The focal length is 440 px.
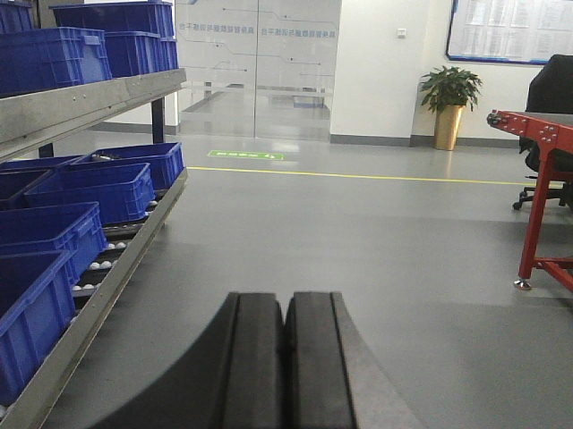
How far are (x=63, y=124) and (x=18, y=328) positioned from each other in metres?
0.426

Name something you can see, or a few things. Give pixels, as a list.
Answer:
- black chair (551, 99)

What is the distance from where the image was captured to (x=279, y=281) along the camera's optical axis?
2.037 meters

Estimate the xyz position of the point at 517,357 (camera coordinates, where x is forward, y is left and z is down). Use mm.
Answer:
(1602, -862, 585)

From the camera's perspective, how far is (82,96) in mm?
1057

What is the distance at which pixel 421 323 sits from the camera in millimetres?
1784

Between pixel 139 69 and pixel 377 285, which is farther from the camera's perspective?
pixel 377 285

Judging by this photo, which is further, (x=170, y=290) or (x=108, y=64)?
(x=170, y=290)

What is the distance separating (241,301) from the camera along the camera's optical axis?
4.27 inches

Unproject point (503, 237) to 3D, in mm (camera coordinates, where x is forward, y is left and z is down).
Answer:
(2658, -1345, 249)

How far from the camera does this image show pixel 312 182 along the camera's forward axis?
3600mm

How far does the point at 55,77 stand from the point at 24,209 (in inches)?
20.84

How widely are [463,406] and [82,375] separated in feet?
3.926

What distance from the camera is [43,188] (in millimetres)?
1811

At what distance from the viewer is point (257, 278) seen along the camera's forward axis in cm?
205.2

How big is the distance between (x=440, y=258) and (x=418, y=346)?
31.89 inches

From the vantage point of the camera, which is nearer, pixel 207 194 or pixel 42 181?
pixel 42 181

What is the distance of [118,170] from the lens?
6.333ft
